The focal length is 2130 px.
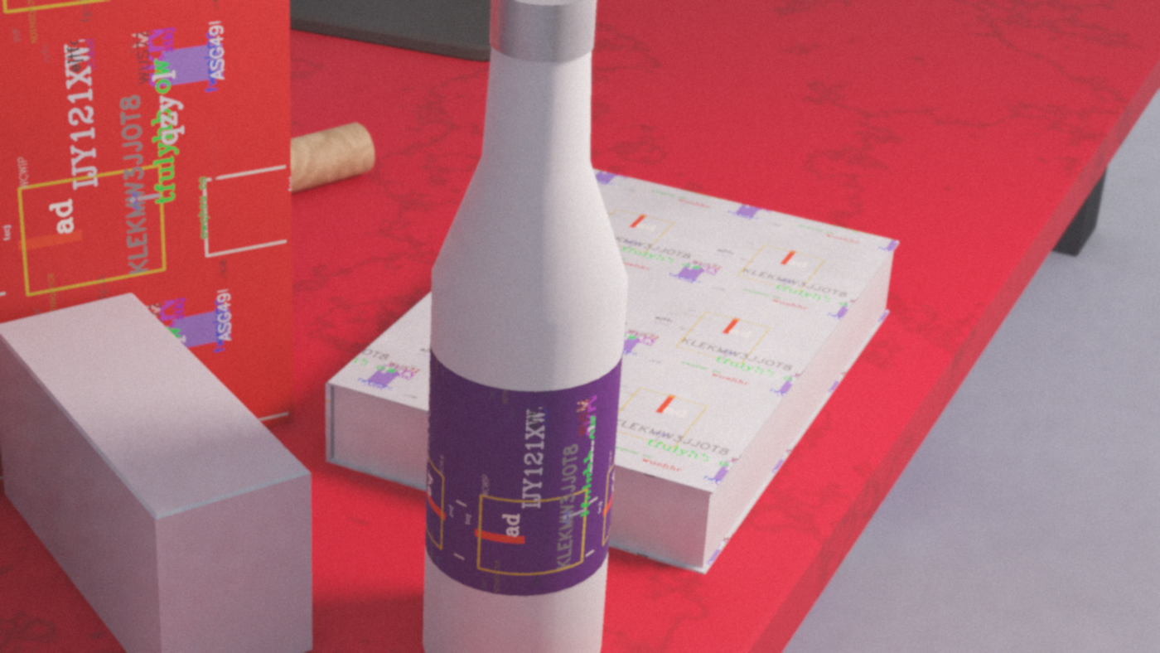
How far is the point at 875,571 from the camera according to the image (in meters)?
2.028

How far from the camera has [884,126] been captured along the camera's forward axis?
112.5 centimetres

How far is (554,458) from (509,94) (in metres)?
0.115

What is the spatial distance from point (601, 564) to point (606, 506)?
0.072 feet

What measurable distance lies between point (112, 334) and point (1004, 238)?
0.457 m

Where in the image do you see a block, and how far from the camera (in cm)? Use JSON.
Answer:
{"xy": [154, 485], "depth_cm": 66.0}

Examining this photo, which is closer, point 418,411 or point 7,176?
point 7,176

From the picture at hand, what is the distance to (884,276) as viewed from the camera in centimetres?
92.0

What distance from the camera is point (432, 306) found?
65.0 centimetres

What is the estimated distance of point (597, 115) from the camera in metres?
1.116

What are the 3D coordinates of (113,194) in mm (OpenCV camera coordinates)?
(-164, -46, 749)

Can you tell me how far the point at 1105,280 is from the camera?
2597 millimetres

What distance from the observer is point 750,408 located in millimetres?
791

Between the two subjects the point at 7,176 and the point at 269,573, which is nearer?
the point at 269,573

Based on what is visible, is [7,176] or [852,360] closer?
[7,176]

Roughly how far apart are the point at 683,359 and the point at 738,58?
0.414 meters

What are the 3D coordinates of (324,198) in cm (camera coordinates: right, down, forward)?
(-12.1, -6.1, 101.0)

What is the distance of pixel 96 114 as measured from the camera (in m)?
0.732
